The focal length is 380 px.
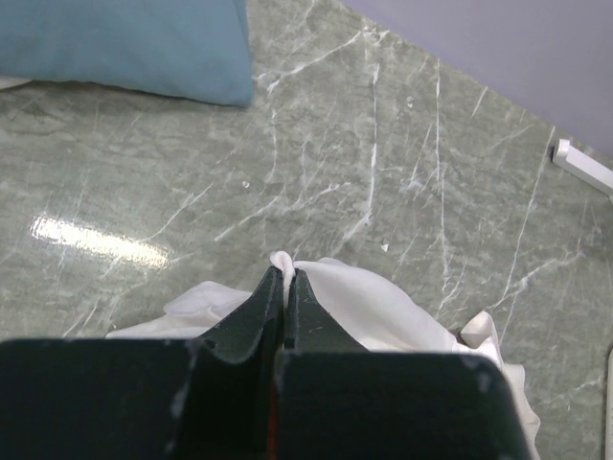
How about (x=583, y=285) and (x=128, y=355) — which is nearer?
(x=128, y=355)

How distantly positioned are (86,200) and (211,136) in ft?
0.43

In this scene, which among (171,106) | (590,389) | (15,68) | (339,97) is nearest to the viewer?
(15,68)

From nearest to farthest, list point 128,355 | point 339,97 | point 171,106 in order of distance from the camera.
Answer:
point 128,355 < point 171,106 < point 339,97

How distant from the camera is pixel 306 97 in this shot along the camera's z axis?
42.9 cm

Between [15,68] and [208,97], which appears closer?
[15,68]

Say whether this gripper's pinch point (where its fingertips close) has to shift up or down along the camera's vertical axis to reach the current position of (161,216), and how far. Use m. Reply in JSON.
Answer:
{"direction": "up", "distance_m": 0.033}

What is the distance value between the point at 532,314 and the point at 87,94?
59.6 centimetres

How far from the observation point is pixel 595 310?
1.871 ft

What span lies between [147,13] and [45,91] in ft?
0.39

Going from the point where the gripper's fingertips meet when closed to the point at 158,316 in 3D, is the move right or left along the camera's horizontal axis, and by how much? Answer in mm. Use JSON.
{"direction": "left", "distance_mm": 126}

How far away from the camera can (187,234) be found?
35.6 cm

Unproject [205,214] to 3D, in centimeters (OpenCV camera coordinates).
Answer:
(-9.7, -1.8, 36.6)

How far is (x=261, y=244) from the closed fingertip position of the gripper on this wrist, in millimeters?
237

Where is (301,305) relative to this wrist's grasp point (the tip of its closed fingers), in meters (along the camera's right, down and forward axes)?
(0.005, 0.002, -0.047)

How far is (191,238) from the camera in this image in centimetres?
35.7

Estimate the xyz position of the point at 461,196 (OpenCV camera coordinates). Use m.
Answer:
(0.208, -0.047, 0.498)

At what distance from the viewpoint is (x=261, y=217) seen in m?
0.39

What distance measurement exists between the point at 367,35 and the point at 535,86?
0.26 metres

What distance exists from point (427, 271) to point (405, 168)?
5.16 inches

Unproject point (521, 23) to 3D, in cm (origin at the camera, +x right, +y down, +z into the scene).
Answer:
(26.1, -25.2, 44.7)

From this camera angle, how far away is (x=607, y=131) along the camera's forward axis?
23.20 inches

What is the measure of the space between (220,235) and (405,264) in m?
0.22

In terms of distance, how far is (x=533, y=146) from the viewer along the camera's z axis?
572 mm

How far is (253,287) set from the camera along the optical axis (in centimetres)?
37.3

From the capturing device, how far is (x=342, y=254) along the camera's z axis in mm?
417

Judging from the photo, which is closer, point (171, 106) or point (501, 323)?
point (171, 106)
